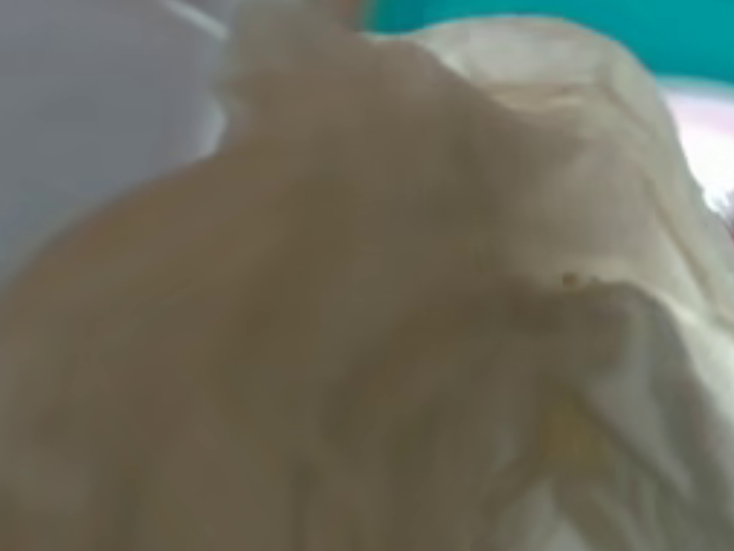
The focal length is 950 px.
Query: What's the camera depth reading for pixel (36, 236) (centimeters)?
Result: 28.0 centimeters
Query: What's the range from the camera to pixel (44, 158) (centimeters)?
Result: 28.2 centimeters
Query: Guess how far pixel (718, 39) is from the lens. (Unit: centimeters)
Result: 26.5 centimeters
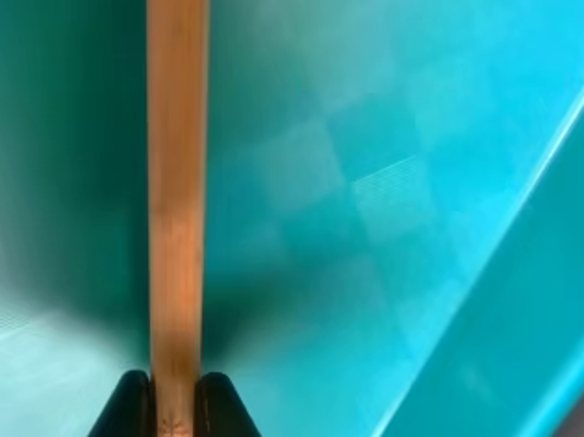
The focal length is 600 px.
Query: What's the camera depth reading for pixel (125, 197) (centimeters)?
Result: 8.3 centimeters
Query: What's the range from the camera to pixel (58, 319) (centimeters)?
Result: 8.7 centimeters
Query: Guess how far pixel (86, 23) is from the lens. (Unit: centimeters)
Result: 7.3 centimeters
